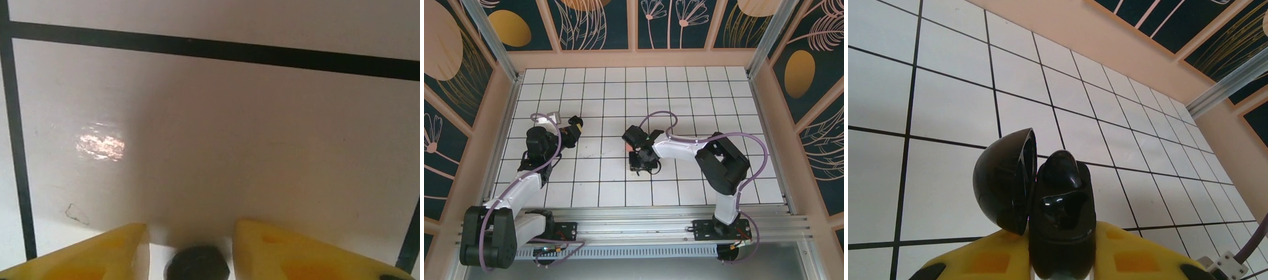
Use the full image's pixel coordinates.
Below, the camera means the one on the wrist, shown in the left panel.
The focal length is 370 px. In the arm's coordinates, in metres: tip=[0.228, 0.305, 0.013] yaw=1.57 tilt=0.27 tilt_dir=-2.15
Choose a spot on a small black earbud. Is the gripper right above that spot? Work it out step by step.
Small black earbud: at (198, 276)
Going straight down, the gripper lands at: (190, 241)
Gap right in the image ≈ 0.003 m
Gap up in the image ≈ -0.006 m
Image right, in the arm's axes = (cos(yaw), sin(yaw)) = (cos(1.57), sin(1.57)) = (0.001, 1.000)
Image up, in the arm's axes = (-sin(yaw), cos(yaw)) = (-1.000, 0.001)
Move = gap right × image right + gap up × image up = 0.003 × (0.001, 1.000) + (-0.006) × (-1.000, 0.001) = (0.006, 0.003) m
Goal = tip + move = (0.228, 0.305) + (0.006, 0.003) = (0.234, 0.308) m
Distance to move = √(0.006² + 0.003²) = 0.007 m
Lined up (within 0.02 m)? 0.007 < 0.02, so yes
